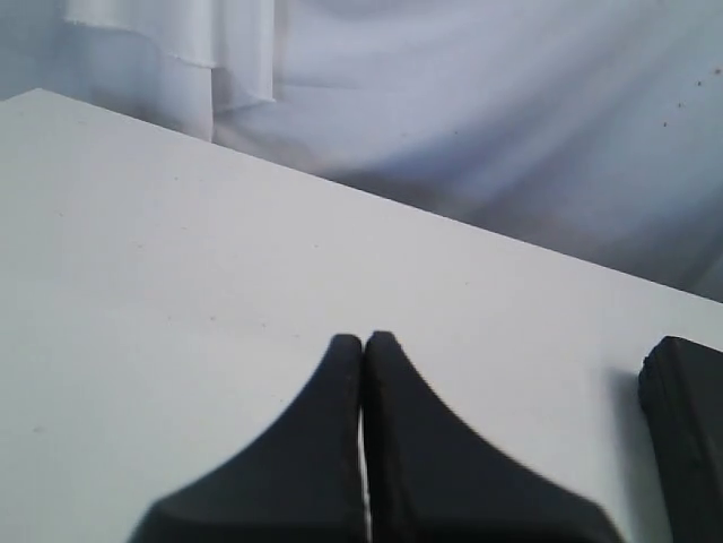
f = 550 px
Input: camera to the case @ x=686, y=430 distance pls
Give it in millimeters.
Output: 407 millimetres
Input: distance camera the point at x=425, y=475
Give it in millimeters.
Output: 64 millimetres
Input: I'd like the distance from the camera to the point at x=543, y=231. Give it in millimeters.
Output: 918 millimetres
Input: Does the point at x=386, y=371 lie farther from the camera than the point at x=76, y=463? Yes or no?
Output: no
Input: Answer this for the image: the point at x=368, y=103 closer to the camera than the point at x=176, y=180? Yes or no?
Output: no
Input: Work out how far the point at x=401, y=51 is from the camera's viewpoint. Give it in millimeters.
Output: 785 millimetres
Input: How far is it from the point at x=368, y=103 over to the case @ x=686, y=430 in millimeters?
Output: 588 millimetres
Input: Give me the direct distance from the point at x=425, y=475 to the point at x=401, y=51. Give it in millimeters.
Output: 782 millimetres
